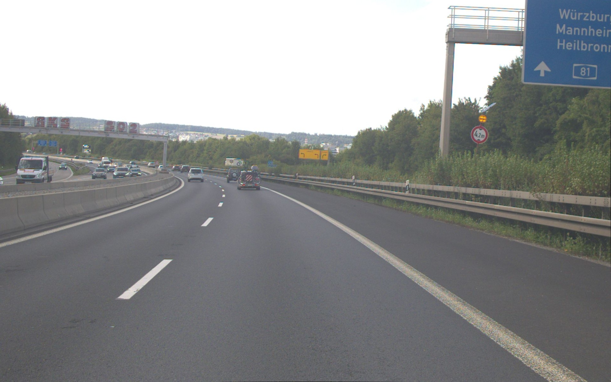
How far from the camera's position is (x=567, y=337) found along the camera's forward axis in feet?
34.4

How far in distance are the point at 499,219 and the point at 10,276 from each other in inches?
756

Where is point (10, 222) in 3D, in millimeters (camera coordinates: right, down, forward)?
(-7054, 857, 26252)

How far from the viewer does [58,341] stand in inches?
383

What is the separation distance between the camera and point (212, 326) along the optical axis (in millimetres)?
10910

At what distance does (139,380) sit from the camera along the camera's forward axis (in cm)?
803

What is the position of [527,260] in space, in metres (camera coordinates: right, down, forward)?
(3.97, 1.28, 19.33)

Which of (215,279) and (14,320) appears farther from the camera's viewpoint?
(215,279)

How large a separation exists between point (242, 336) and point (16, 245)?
12755mm

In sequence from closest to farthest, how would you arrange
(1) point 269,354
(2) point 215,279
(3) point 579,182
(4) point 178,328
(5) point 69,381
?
1. (5) point 69,381
2. (1) point 269,354
3. (4) point 178,328
4. (2) point 215,279
5. (3) point 579,182

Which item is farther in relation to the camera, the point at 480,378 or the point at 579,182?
the point at 579,182

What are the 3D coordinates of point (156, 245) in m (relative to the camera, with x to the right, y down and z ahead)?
(-3.00, 1.19, 22.29)

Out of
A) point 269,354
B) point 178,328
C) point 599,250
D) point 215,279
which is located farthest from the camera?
point 599,250

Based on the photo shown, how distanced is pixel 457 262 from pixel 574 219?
512 cm

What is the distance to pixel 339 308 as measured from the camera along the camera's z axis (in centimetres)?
1233

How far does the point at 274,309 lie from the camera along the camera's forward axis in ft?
39.9

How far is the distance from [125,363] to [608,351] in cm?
416

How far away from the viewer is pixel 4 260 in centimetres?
1815

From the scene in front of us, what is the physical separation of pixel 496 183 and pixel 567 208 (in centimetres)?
687

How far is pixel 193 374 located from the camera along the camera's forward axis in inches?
323

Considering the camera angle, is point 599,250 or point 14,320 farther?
point 599,250

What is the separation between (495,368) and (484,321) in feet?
9.06

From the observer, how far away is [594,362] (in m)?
9.02
